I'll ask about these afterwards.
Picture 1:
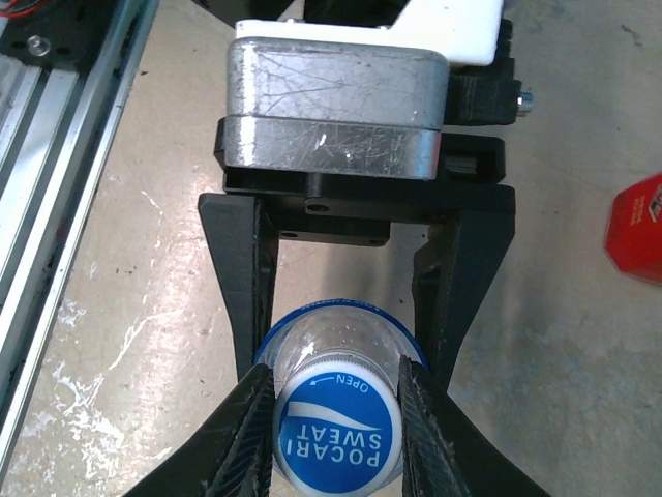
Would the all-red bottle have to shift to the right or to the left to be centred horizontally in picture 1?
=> Left
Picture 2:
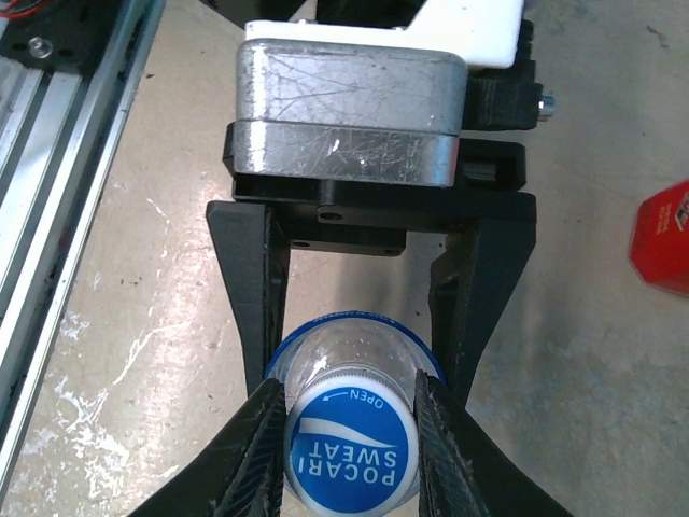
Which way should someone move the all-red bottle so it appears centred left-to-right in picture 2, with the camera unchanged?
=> Left
